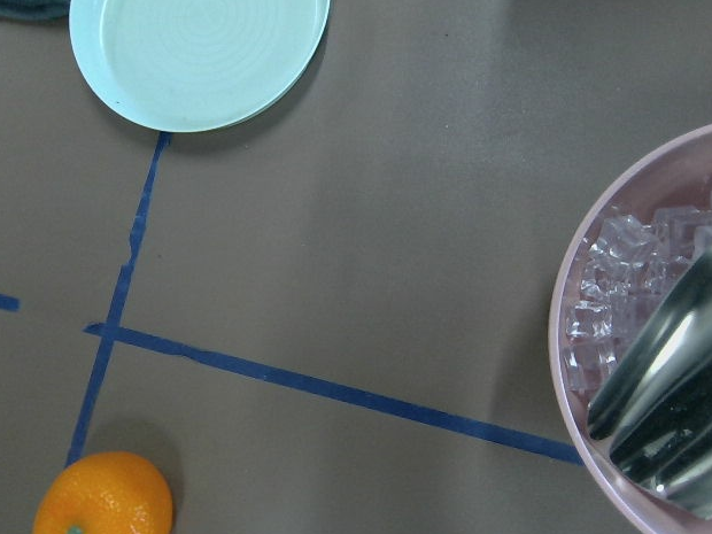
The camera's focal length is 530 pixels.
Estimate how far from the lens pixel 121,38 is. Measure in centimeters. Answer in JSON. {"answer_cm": 38.2}
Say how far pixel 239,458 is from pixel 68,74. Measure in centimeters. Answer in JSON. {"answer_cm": 30.1}
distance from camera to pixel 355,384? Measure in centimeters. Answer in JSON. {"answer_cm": 33.3}
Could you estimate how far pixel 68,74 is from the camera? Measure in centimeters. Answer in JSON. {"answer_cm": 38.8}
